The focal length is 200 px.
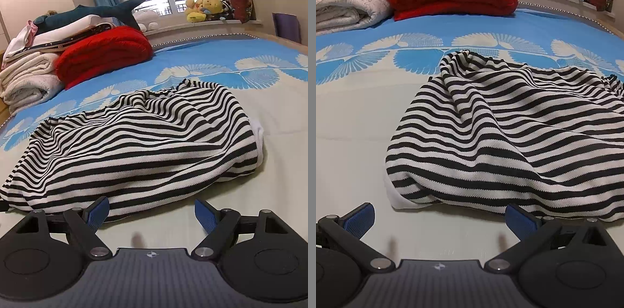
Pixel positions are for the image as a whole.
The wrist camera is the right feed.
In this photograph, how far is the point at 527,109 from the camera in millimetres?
267

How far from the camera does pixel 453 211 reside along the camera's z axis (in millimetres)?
223

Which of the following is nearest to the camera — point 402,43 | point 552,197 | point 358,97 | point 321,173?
point 552,197

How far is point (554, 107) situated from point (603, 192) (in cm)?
13.0

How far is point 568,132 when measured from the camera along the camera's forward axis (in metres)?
0.222

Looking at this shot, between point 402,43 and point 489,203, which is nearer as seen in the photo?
point 489,203

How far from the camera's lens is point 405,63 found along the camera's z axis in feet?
1.466

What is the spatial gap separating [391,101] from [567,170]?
12.31 inches

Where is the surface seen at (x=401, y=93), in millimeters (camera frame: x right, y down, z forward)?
(-131, -118, 364)

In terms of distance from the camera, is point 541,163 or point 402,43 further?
point 402,43

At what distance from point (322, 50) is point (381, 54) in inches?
15.22

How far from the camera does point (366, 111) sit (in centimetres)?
33.1

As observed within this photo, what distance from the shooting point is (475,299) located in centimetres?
4.5

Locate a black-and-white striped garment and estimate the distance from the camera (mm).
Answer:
[522, 137], 237 mm

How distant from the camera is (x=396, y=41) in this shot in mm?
561

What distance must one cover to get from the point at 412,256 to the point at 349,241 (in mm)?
140

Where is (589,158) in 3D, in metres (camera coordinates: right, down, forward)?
(0.135, 0.005, 0.197)

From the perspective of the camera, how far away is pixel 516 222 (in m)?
0.126
